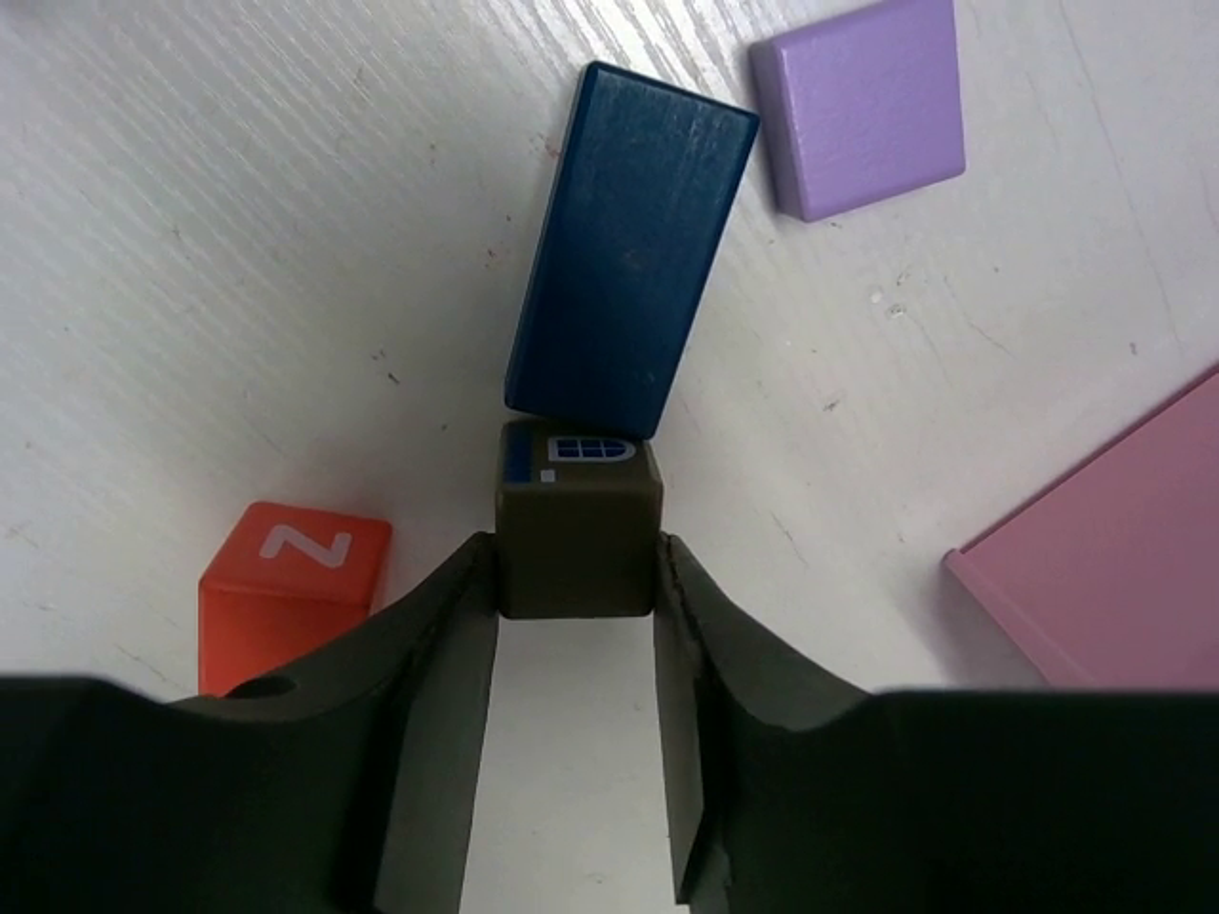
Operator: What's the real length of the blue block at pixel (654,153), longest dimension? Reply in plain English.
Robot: 2.3 inches or so.
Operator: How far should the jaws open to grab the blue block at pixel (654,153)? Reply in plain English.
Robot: I'd put it at 1.1 inches.
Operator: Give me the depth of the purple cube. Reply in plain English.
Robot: That's 4.7 inches.
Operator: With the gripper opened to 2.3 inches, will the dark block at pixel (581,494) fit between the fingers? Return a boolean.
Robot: True
